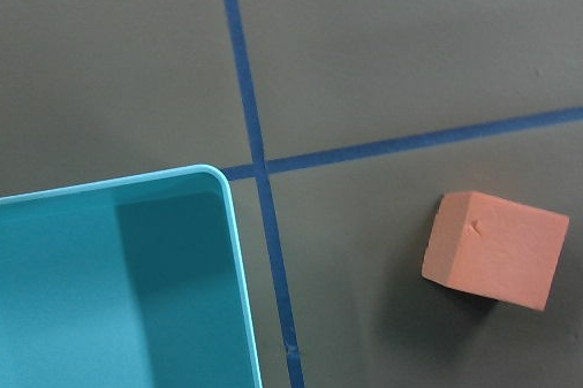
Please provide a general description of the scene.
The photo shows a dull grey surface marked with crossing blue lines. A teal open container occupies the lower left, and a salmon-coloured block rests on the right, casting a soft shadow.
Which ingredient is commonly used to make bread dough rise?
Yeast.
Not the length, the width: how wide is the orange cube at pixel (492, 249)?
Just about 8 centimeters.
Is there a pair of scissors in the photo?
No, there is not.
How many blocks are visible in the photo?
One block.
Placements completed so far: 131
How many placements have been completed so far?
131 placements.
